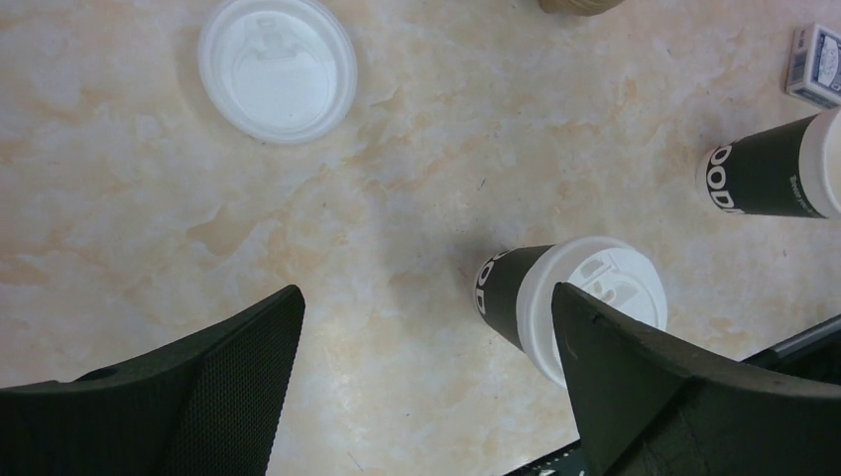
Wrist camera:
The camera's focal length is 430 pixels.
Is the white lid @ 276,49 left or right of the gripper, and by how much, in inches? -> Probably 3.8in left.
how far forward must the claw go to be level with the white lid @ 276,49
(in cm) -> The white lid @ 276,49 is 18.2cm ahead.
